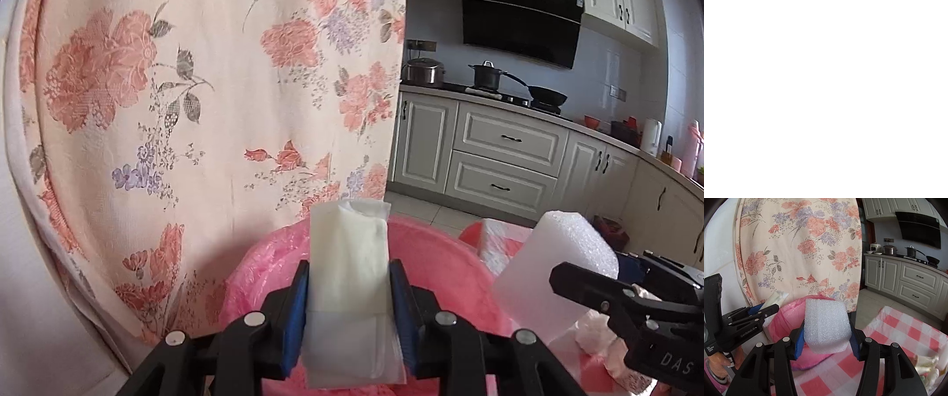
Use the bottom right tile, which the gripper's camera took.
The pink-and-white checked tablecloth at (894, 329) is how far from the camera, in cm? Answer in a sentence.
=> The pink-and-white checked tablecloth at (894, 329) has a depth from the camera of 25.5 centimeters.
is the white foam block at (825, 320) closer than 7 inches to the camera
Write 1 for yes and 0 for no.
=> 1
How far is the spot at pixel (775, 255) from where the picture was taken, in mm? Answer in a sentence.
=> The camera sees the spot at pixel (775, 255) at a depth of 316 millimeters.
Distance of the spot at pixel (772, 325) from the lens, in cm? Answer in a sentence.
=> The camera is separated from the spot at pixel (772, 325) by 24.1 centimeters.
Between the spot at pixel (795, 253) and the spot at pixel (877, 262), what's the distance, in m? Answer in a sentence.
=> The spot at pixel (877, 262) lies at a distance from the spot at pixel (795, 253) of about 1.612 meters.
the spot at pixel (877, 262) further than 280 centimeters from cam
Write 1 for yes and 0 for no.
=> 0
